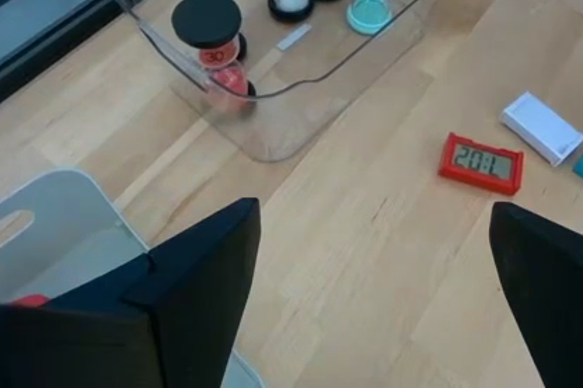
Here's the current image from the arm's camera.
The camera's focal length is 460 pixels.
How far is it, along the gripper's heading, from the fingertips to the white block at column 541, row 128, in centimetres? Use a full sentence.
Ignoring sideways offset, the white block at column 541, row 128 is ahead of the fingertips along the gripper's pointing direction by 27 centimetres.
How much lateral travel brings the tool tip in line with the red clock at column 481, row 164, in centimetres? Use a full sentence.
To line the gripper up with the red clock at column 481, row 164, it needs to move 11 centimetres right.
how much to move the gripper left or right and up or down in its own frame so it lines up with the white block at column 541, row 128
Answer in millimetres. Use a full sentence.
To center the white block at column 541, row 128 on the tool axis, the gripper moves 166 millimetres right and 64 millimetres down.
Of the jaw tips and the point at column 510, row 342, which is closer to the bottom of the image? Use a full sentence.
The point at column 510, row 342 is closer to the bottom edge than the jaw tips.
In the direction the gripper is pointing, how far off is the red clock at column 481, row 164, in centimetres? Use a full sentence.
Measured along the approach axis, the fingertips are short of the red clock at column 481, row 164 by 24 centimetres.
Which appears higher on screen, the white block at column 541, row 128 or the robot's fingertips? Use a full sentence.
In the photo, the white block at column 541, row 128 appears higher than the robot's fingertips.
